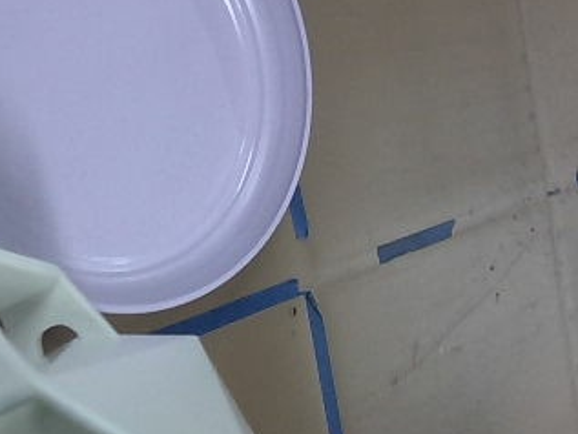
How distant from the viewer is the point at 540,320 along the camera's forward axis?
0.596 m

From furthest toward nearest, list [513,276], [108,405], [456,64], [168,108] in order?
[513,276], [456,64], [168,108], [108,405]

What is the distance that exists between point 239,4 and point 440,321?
0.761ft

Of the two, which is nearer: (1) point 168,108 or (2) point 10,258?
(2) point 10,258

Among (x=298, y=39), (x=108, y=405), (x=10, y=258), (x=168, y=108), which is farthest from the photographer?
(x=298, y=39)

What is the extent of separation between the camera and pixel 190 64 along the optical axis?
1.263ft

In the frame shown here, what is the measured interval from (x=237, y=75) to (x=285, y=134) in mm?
36

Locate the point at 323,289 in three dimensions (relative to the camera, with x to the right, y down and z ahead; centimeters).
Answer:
(1.8, 3.8, 44.9)

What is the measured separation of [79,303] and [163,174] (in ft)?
0.466

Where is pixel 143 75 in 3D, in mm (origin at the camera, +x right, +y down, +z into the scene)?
(-64, -62, 367)

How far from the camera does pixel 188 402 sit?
180 millimetres

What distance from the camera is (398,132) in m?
0.494

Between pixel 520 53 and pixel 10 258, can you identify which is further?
pixel 520 53

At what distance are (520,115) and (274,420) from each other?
0.284m

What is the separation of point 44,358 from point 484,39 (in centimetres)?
41.5

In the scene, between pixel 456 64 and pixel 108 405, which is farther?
pixel 456 64

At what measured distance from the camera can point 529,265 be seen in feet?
1.925

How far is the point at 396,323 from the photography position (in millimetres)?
490

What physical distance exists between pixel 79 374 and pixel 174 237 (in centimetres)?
21.0

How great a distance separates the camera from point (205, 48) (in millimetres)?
391

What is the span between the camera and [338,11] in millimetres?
461

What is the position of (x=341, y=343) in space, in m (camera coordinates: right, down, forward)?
(0.028, 0.068, 0.459)

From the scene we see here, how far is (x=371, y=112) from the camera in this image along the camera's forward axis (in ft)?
1.566
